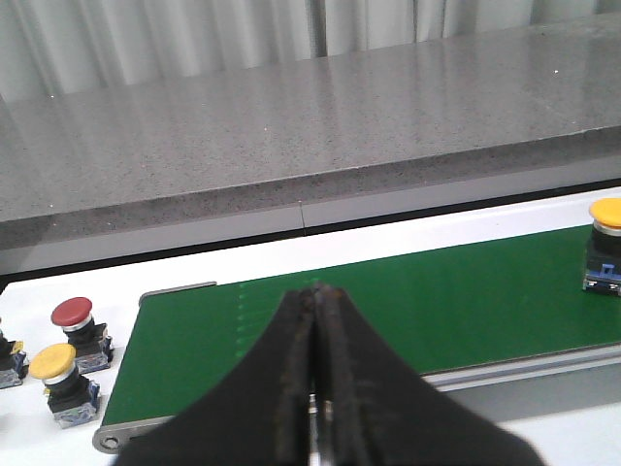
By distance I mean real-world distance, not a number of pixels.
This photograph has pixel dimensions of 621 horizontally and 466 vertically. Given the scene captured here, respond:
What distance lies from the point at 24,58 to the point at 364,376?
129.9 centimetres

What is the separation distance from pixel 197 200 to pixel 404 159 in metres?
0.27

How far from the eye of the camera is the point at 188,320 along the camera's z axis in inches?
17.61

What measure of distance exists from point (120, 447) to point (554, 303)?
0.36 metres

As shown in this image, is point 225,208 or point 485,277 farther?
point 225,208

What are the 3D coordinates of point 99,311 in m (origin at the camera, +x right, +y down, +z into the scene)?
(-0.256, 0.118, 0.583)

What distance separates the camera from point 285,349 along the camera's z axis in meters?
0.08

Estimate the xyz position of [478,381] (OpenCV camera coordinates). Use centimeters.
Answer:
(12.7, 12.7, 36.5)

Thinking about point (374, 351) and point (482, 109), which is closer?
point (374, 351)

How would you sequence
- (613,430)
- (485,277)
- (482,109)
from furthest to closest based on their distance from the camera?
(482,109) → (485,277) → (613,430)

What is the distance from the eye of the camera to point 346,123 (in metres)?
0.75

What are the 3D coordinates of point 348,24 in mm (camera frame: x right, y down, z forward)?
(86, -430, 1098)

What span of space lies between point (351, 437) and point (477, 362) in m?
0.34

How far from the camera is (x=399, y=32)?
1.10 meters

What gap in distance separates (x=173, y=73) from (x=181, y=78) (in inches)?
0.94

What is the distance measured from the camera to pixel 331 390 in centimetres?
8.1

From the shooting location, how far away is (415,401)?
0.212 feet

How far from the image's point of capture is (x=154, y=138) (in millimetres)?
802

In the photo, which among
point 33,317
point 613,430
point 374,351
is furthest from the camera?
point 33,317

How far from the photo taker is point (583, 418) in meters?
0.38

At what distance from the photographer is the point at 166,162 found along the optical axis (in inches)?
27.85

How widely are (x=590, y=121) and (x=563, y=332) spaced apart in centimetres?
38.0

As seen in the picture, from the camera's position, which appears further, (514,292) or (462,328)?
(514,292)
